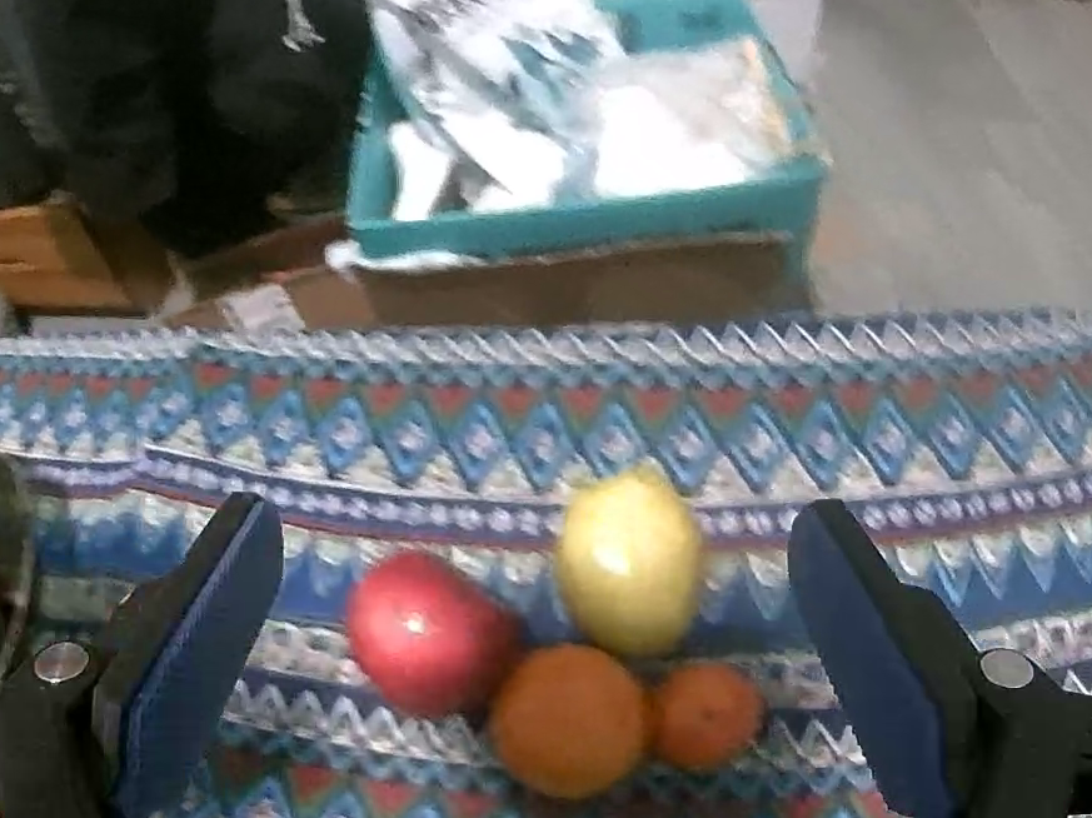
**When the red apple is pulled away from the smaller orange at 706,712, which side of the red apple goes first, right or left?**
left

**If you tore the picture into two strips with a vertical tear separating the yellow-green pear-like fruit at 629,559 from the red apple, which strip would the yellow-green pear-like fruit at 629,559 be on, the right or left strip?**
right

**In a top-to-bottom list of what's in the photo, would the yellow-green pear-like fruit at 629,559 be placed after the large orange at 571,718?**
no

